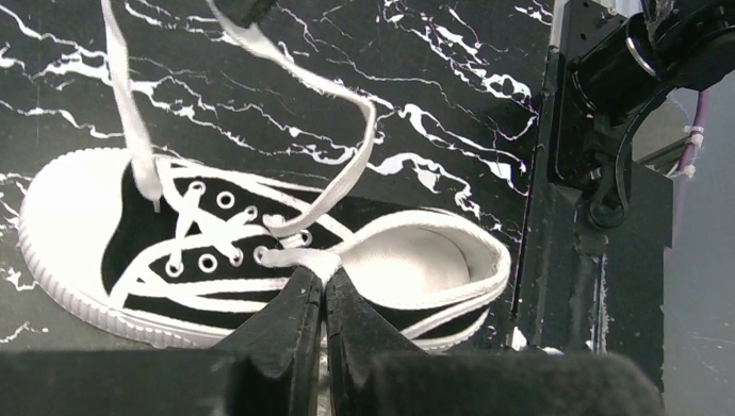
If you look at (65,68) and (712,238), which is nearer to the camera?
(65,68)

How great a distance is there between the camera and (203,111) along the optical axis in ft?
0.941

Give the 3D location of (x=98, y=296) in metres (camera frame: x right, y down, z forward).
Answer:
(-0.122, 0.040, 0.199)

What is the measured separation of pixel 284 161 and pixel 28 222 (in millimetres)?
145

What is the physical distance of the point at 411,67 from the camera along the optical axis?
0.355 meters

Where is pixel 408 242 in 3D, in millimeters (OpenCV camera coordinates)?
(21, 18, 240)

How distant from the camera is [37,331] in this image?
8.55 inches

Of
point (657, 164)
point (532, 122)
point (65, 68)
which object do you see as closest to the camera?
point (65, 68)

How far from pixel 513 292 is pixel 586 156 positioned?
13.3 cm

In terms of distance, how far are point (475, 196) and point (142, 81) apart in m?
0.236

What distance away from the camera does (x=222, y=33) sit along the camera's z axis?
31.1 cm

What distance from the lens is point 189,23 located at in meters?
0.305

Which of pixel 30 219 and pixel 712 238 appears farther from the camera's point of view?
pixel 712 238

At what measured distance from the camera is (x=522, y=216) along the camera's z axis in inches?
13.46

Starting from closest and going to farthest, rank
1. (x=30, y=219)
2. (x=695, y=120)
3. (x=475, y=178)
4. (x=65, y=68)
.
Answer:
(x=30, y=219)
(x=65, y=68)
(x=475, y=178)
(x=695, y=120)

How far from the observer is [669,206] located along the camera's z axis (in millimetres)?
394

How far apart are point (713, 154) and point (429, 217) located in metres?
0.355

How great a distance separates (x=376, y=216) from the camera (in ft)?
0.759

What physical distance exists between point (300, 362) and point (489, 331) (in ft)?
0.827

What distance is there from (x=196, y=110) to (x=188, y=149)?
28 mm

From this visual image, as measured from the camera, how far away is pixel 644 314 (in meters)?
0.348

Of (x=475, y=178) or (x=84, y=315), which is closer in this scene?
(x=84, y=315)

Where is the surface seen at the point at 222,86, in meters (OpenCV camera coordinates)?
(-0.096, -0.080, 0.297)
